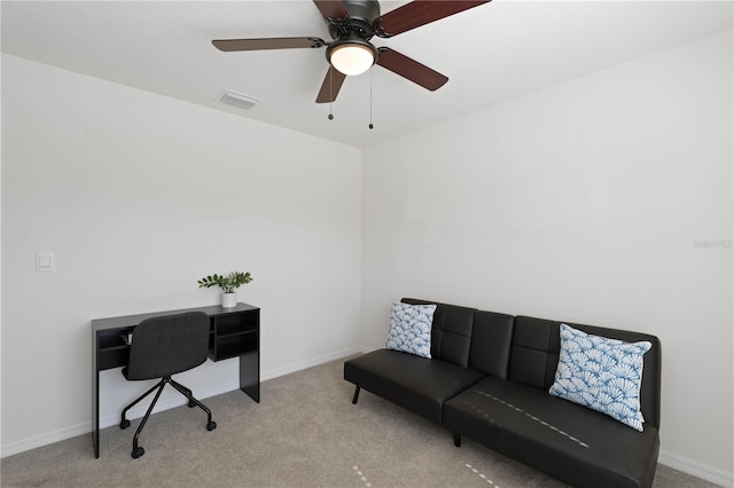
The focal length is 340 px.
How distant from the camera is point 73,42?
2.07 metres

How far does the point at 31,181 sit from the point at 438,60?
2822mm

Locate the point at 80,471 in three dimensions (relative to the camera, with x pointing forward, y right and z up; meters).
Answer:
(2.03, -1.70, -1.35)

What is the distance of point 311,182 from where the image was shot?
3777 millimetres

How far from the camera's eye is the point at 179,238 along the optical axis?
2.89m

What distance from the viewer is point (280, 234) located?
3529 mm

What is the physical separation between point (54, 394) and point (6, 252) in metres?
1.01

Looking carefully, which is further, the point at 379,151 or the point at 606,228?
the point at 379,151

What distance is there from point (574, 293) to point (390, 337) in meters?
1.52

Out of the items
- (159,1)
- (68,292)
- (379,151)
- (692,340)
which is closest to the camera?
(159,1)

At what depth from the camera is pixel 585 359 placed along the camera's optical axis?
2051 millimetres

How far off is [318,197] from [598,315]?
2.80m

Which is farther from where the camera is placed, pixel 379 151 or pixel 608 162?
pixel 379 151

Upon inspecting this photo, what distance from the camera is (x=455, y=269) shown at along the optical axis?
324 centimetres

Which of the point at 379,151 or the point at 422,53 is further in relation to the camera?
the point at 379,151

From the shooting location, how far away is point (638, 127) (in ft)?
7.28

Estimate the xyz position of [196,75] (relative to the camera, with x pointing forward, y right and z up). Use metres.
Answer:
(2.44, -1.22, 1.21)

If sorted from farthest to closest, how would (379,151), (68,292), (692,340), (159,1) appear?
(379,151) → (68,292) → (692,340) → (159,1)

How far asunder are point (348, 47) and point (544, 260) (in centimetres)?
208

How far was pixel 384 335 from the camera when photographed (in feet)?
12.9

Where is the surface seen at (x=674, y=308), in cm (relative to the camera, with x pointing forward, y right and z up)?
(208, 187, -39)

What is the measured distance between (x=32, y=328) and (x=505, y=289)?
3462mm

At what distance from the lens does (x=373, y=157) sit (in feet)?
13.4
